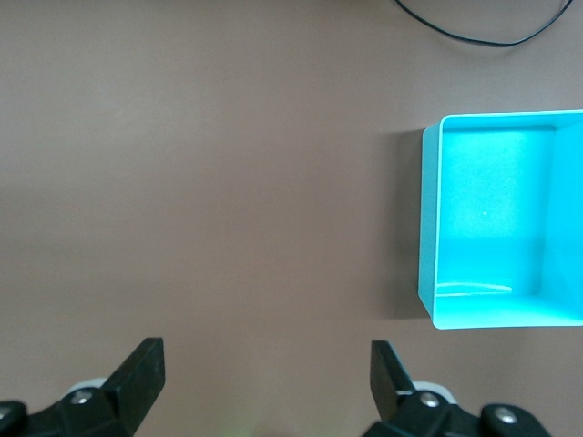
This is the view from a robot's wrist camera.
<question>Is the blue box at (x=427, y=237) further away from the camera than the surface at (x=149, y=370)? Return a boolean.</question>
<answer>True</answer>
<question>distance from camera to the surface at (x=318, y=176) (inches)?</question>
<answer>23.8 inches.</answer>
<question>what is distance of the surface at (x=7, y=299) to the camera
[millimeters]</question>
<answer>650 millimeters.</answer>
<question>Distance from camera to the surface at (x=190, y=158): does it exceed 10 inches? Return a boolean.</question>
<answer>True</answer>
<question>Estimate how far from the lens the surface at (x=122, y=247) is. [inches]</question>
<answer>24.8 inches.</answer>
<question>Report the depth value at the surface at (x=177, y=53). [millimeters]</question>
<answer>573 millimeters.</answer>
